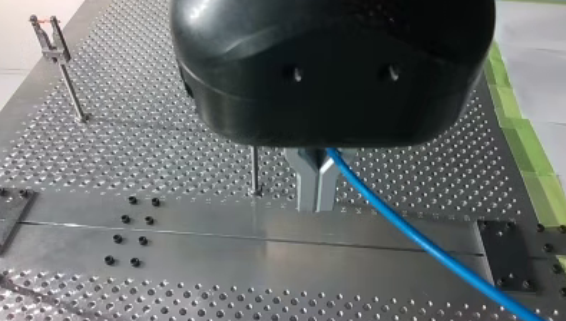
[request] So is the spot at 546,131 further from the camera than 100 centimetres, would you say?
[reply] No.
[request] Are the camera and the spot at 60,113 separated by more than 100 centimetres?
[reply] No.
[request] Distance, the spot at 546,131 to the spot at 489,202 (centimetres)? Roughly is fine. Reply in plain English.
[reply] The actual distance between the spot at 546,131 and the spot at 489,202 is close to 20 centimetres.
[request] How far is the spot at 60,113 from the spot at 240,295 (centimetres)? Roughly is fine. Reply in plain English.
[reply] The spot at 240,295 lies at a distance from the spot at 60,113 of about 43 centimetres.
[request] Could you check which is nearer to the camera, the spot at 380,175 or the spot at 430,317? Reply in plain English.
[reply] Between the spot at 380,175 and the spot at 430,317, the one more in the foreground is the spot at 430,317.
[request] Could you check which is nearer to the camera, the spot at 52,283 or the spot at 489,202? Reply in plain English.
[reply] Checking the spot at 52,283 against the spot at 489,202, the one with less depth is the spot at 52,283.
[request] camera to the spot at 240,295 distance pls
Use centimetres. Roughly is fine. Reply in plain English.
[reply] Measured from the camera, the spot at 240,295 is 48 centimetres away.
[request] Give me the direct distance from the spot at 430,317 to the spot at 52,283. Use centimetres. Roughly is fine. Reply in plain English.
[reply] The spot at 430,317 and the spot at 52,283 sit about 42 centimetres from each other.
